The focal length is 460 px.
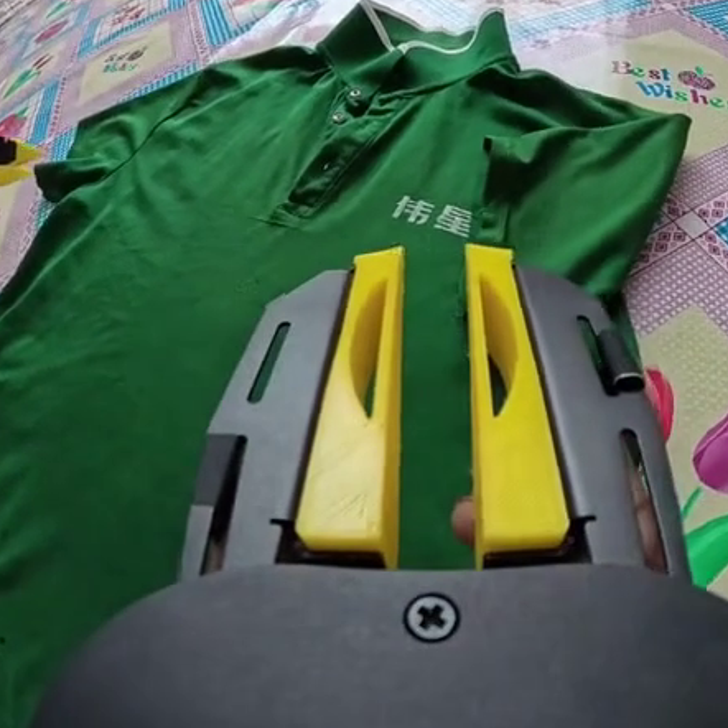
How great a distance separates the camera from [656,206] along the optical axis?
0.24 meters

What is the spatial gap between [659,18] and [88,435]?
2.301ft

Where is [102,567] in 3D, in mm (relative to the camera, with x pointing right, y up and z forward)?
(-174, -139, 275)

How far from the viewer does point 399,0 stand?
47.6 cm

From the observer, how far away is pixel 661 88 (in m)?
0.32

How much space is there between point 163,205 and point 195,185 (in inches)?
1.38

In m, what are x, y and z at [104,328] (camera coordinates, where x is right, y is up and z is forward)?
(-0.214, 0.020, 0.355)

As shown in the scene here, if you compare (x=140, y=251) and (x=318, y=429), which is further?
(x=140, y=251)

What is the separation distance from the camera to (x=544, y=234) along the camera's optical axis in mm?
283

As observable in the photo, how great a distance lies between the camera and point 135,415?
0.31 m

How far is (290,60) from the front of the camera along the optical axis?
1.443 feet

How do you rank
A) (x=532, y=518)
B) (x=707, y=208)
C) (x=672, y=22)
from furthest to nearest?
(x=672, y=22) > (x=707, y=208) > (x=532, y=518)

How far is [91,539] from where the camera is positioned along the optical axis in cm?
28.5

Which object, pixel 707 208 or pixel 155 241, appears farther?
pixel 155 241

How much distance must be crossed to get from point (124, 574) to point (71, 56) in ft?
3.08

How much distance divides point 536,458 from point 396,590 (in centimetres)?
3.1

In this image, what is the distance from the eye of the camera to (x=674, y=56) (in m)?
0.33

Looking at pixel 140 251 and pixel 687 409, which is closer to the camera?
pixel 687 409

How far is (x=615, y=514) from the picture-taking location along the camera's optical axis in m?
0.06

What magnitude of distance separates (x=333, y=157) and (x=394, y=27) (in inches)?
8.67

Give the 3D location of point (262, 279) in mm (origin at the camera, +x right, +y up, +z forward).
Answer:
(-75, 60, 333)

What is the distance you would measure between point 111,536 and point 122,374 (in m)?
0.12

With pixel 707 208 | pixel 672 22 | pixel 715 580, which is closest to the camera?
pixel 715 580
